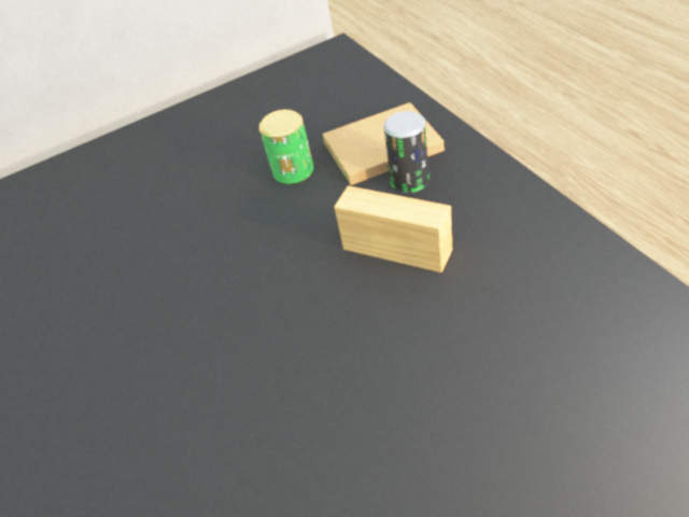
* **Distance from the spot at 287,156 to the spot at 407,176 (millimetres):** 207
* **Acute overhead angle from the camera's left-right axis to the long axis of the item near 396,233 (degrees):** 25
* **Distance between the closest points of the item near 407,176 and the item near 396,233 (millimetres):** 98
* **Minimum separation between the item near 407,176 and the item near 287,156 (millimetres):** 145
